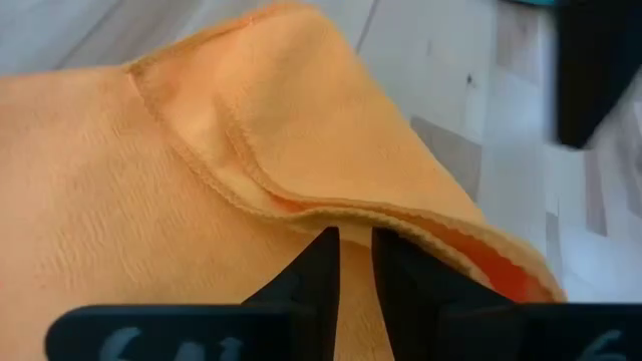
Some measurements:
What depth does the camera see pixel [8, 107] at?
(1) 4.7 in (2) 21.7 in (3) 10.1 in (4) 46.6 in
(1)

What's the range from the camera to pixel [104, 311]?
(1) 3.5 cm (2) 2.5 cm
(1)

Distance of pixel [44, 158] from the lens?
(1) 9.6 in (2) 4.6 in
(2)

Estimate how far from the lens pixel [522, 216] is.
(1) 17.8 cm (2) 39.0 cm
(1)

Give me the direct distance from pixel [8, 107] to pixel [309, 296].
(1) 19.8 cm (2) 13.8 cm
(2)

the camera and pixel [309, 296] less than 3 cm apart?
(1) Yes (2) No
(2)

